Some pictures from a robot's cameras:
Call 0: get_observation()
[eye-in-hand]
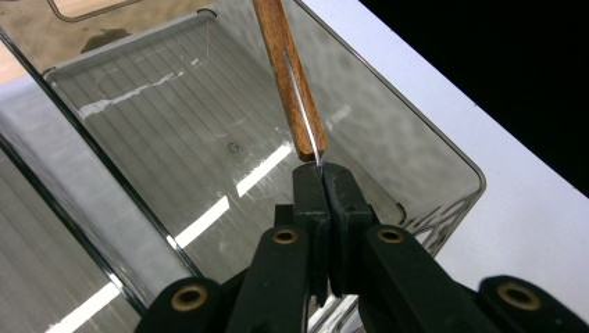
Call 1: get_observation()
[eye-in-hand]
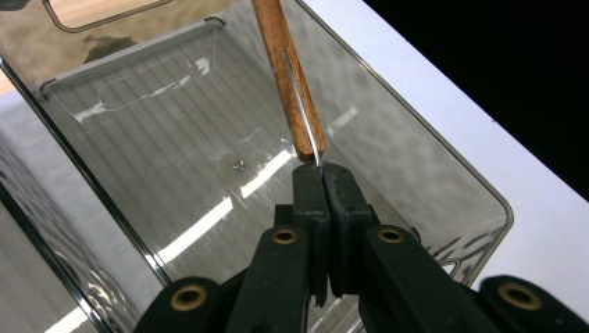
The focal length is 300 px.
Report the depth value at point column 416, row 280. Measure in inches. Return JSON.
{"estimate_in": 2.2}

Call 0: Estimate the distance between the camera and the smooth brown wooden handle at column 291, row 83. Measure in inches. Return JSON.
{"estimate_in": 3.9}

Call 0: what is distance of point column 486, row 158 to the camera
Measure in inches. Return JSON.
{"estimate_in": 11.3}

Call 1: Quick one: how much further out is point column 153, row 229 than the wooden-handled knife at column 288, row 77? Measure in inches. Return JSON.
{"estimate_in": 3.3}

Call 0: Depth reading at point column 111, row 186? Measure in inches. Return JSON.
{"estimate_in": 7.6}

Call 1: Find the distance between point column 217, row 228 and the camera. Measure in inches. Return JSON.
{"estimate_in": 7.6}

